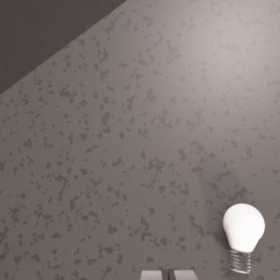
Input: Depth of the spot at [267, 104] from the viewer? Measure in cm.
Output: About 26cm from the camera.
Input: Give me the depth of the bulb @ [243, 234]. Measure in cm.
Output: Its depth is about 22cm.
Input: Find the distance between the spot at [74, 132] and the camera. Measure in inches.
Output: About 12in from the camera.
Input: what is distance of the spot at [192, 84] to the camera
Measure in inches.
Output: Close to 11in.
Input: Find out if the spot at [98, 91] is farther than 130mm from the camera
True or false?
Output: true
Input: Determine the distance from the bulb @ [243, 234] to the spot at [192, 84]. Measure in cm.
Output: Estimated: 14cm.
